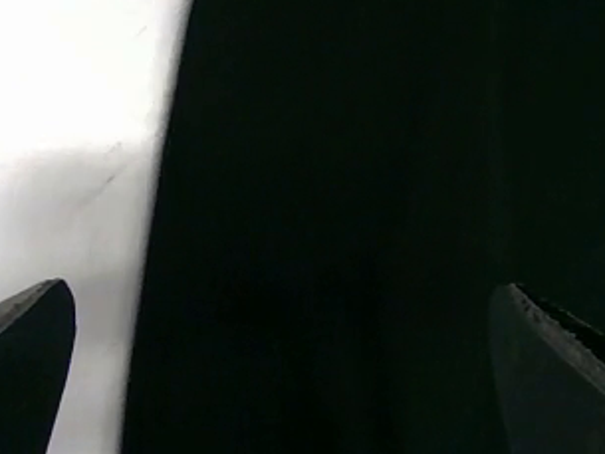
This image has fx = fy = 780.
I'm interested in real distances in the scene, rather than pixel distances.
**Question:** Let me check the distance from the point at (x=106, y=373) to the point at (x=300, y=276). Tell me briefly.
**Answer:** About 2.4 inches apart.

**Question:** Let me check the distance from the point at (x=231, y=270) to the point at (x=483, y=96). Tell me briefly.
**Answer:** About 3.7 inches apart.

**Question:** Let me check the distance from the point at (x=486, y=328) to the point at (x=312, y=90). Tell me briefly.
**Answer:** About 3.6 inches apart.

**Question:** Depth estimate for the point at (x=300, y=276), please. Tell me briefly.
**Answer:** Roughly 9.0 inches.

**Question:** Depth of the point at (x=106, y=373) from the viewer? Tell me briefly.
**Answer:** Roughly 8.6 inches.

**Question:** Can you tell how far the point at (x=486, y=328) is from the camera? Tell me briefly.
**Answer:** Depth: 9.7 inches.

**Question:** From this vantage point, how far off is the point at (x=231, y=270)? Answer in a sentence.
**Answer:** The point at (x=231, y=270) sits about 8.7 inches away.

